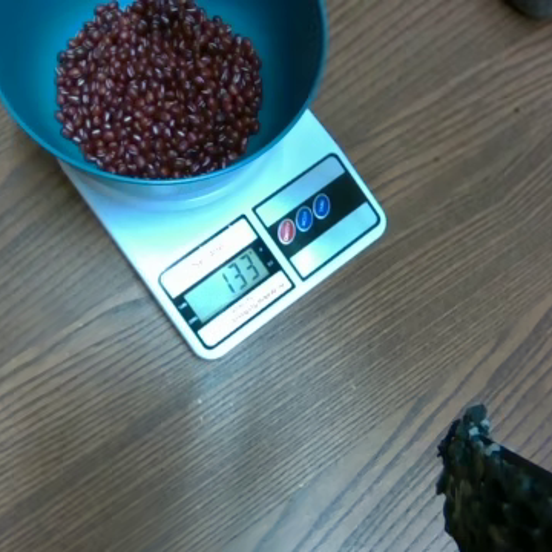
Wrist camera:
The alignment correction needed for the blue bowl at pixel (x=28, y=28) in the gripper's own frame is 0.097 meters left and 0.076 meters up.
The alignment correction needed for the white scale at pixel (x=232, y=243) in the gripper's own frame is 0.013 meters right and 0.043 meters down.
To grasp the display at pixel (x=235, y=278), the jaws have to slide right.
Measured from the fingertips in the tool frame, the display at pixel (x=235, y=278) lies 0.014 meters right, 0.062 meters down and 0.202 meters forward.
